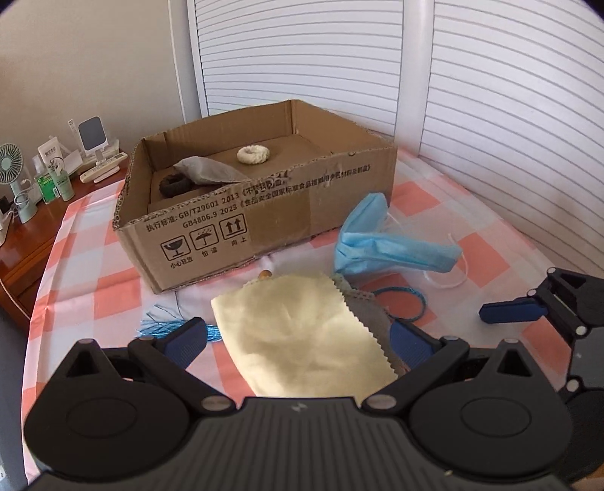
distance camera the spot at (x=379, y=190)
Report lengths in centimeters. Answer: 25.7 centimeters
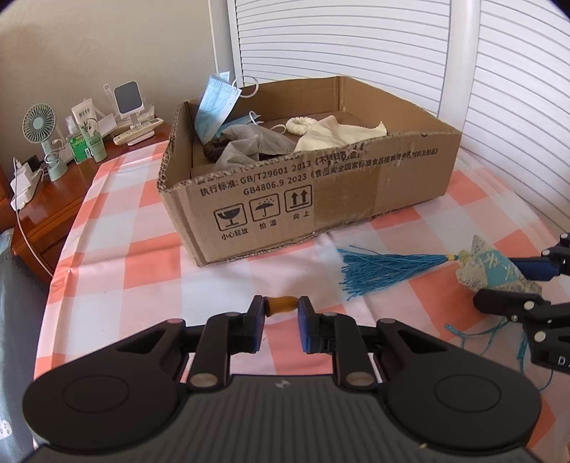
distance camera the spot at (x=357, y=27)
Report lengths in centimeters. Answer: 40.6 centimeters
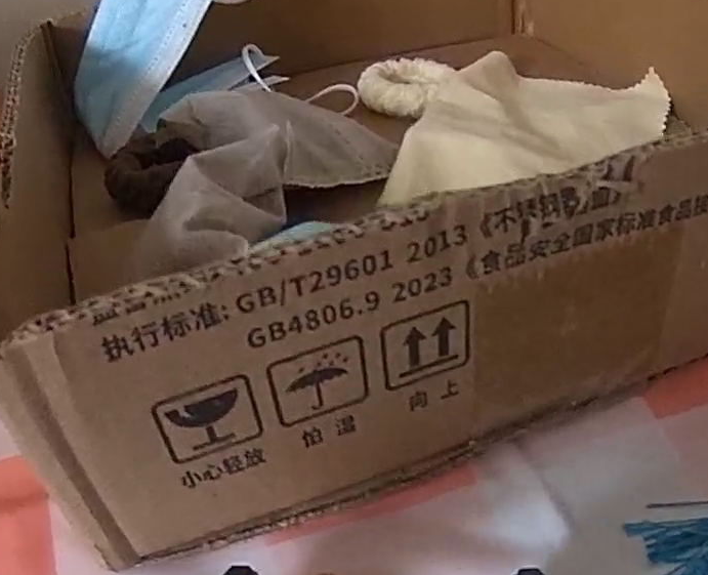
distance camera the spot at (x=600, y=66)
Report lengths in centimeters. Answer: 33.8 centimeters
